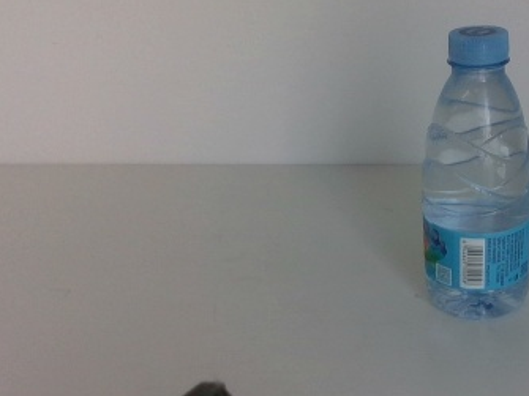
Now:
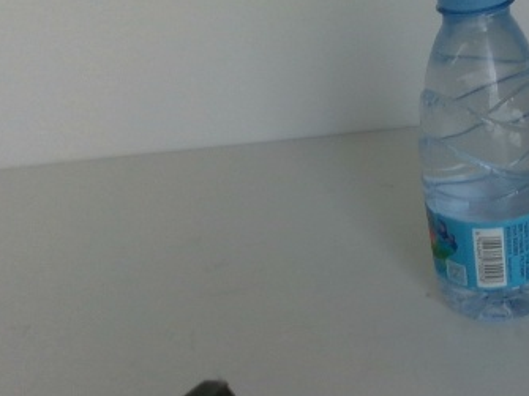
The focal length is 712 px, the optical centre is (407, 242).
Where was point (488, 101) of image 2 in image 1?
[483, 137]
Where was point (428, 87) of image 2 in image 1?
[435, 122]
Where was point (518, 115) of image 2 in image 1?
[505, 152]
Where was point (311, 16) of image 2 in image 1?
[336, 61]
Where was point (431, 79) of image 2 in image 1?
[438, 116]
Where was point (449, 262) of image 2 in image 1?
[438, 265]
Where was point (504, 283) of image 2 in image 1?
[482, 286]
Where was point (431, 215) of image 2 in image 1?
[427, 225]
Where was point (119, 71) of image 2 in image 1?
[162, 91]
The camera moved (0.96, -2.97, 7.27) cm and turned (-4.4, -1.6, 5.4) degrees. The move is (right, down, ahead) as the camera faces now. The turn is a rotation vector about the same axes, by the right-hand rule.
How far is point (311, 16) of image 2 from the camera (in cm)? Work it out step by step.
Match in image 1: (336, 61)
Lens distortion: small
Without the rotation = (336, 61) rotated by (4.4, 1.6, -5.4) degrees = (335, 9)
Parallax in x = 335 - 311 = 24 px
Pixels from centre = 335 - 407 = -72 px
Depth = (focal length × move right - pixels from centre × move ahead) / parallax = (712 × 0.96 - (-72) × 7.27) / 24 = (683.52 - (-523.44)) / 24 = 1206.96 / 24 = 50.3 cm
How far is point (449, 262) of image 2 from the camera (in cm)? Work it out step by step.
Match in image 1: (438, 265)
Lens distortion: small
Without the rotation = (438, 265) rotated by (4.4, 1.6, -5.4) degrees = (457, 206)
Parallax in y = 206 - 262 = -56 px
Pixels from centre = 206 - 242 = -36 px
Depth = (focal length × move down - pixels from centre × move ahead) / parallax = (712 × (-2.97) - (-36) × 7.27) / (-56) = (-2114.64 - (-261.72)) / (-56) = -1852.92 / (-56) = 33.1 cm
